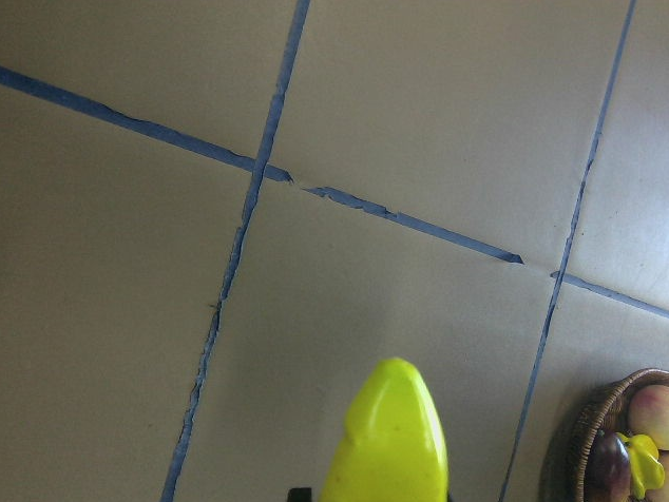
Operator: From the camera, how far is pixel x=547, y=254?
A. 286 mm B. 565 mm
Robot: B
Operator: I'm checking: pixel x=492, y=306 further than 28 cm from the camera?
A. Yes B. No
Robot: A
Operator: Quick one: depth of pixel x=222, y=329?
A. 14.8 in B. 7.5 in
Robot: A
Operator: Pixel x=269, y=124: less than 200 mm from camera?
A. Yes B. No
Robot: B
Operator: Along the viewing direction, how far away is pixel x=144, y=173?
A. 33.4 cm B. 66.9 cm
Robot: A
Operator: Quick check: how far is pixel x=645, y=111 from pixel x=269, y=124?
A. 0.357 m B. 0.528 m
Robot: B
